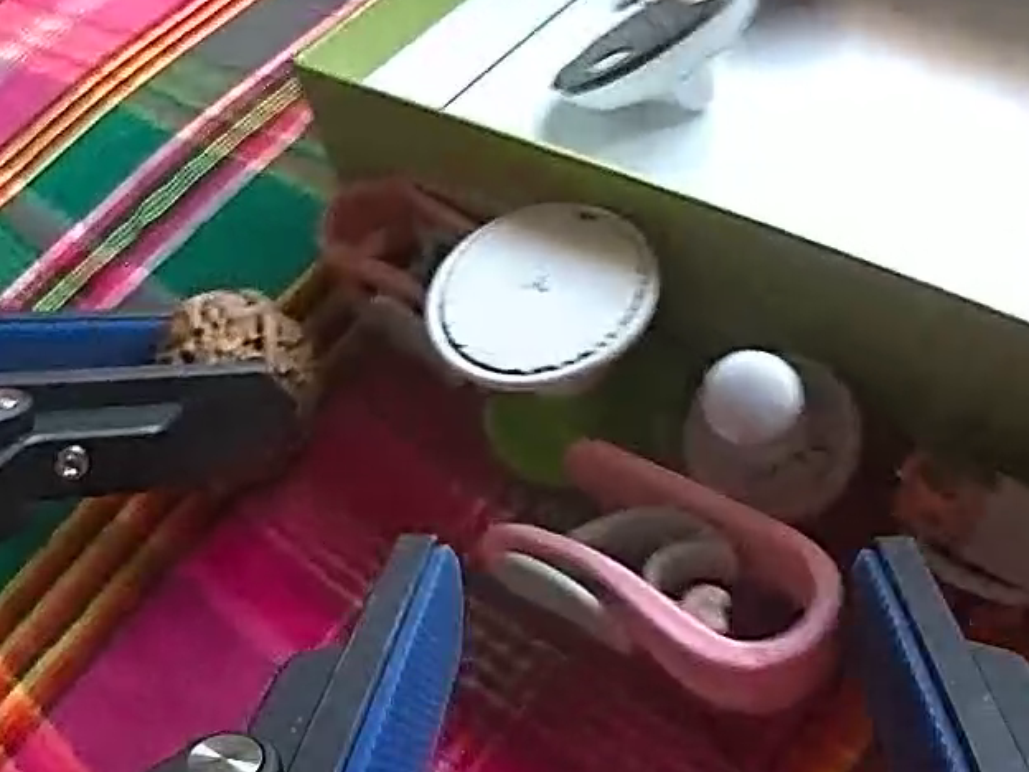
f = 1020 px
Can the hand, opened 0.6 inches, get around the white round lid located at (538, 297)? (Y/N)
N
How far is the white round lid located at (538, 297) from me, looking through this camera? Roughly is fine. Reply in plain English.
The z-distance from the camera to the white round lid located at (538, 297) is 6 inches.
